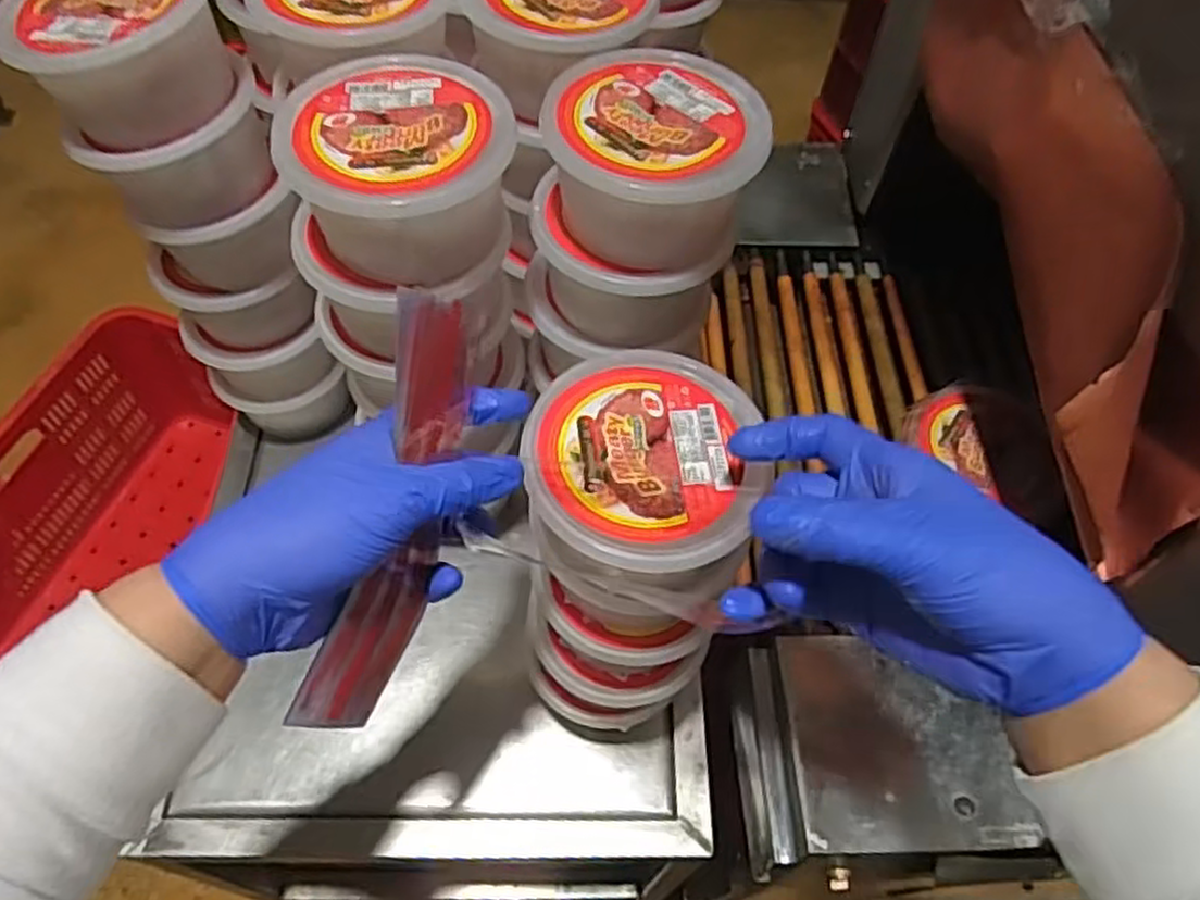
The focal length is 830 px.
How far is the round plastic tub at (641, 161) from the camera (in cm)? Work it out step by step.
Opposite edges: (539, 128), (773, 128)
True span ~ 12.8 cm
Span in the image = 773 - 539 = 234 px
Depth = focal length * true span / span in the image = 830 * 12.8 / 234 = 45.4 cm
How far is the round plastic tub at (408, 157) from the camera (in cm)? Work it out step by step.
Opposite edges: (270, 154), (514, 154)
True span ~ 13.0 cm
Span in the image = 514 - 270 = 244 px
Depth = focal length * true span / span in the image = 830 * 13.0 / 244 = 44.2 cm
